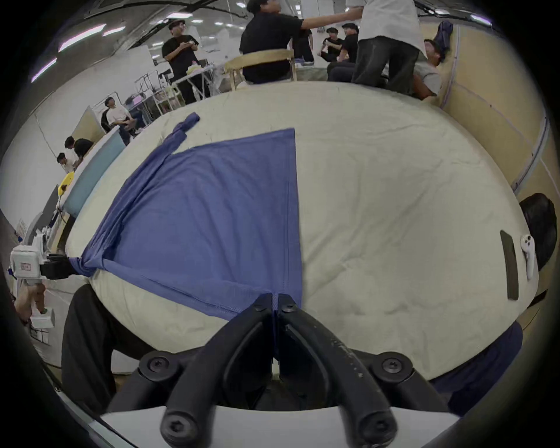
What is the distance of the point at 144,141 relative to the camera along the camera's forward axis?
1.925ft

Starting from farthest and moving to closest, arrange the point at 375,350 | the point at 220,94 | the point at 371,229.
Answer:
the point at 220,94 → the point at 371,229 → the point at 375,350

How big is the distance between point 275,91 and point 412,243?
80.0 cm

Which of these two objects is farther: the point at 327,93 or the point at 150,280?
the point at 327,93

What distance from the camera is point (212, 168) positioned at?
0.313 meters

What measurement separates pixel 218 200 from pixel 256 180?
73 mm

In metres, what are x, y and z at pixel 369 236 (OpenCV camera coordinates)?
(0.115, 0.016, 0.192)

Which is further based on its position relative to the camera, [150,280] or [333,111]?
[333,111]

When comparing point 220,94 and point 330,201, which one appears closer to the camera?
point 330,201

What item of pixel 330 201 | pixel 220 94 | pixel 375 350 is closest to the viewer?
pixel 375 350

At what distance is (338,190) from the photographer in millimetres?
238

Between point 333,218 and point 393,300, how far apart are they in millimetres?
130

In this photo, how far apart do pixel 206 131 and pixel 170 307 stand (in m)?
0.491

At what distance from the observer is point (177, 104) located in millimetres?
2859

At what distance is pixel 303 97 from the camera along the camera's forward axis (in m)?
0.505

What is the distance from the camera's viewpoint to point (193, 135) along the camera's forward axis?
444 millimetres

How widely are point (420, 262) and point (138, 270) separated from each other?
426mm

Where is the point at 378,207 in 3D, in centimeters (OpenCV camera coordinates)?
(14.2, -2.5, 21.3)

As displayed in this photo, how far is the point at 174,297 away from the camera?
0.182 metres

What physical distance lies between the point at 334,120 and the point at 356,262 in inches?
14.81

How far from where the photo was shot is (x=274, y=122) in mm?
393

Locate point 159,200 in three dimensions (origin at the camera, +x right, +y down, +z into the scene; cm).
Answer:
(-25.9, -5.2, 29.2)

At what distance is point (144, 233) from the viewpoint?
25.2cm
